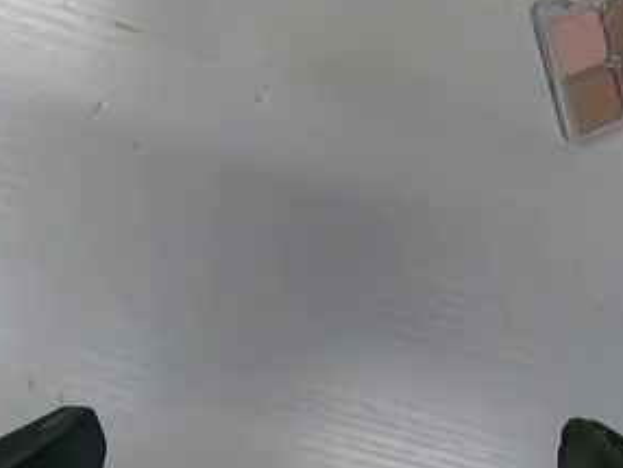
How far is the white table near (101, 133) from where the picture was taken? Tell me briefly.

The white table near (101, 133) sits about 28.2 cm away.

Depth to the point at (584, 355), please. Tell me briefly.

33.3 cm, roughly.

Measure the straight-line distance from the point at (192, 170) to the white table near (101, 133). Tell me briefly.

Roughly 3.1 cm.

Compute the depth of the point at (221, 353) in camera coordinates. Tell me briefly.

30.7 cm from the camera.

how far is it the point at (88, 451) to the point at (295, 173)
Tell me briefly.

Around 16.3 cm, point to point.

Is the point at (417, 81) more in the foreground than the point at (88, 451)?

no

